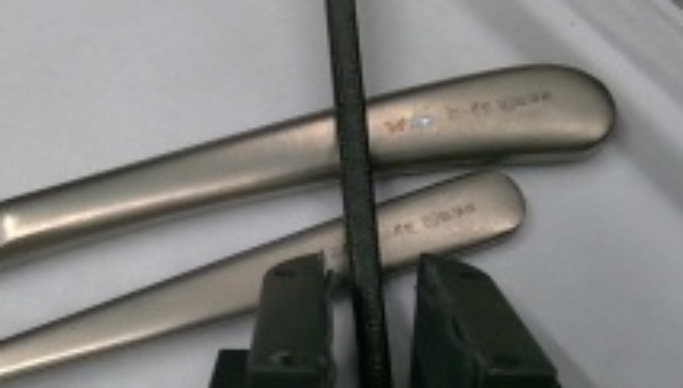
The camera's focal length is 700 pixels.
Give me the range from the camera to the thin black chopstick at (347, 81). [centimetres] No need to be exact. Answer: 12
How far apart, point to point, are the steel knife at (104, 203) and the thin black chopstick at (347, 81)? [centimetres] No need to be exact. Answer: 5
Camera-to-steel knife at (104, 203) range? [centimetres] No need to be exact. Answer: 12
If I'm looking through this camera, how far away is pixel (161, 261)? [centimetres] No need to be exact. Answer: 12
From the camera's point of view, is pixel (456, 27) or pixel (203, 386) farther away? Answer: pixel (456, 27)
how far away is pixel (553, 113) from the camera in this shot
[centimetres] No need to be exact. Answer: 12
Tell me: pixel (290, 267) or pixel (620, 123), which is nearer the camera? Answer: pixel (290, 267)
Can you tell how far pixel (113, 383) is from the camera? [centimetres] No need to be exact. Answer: 11
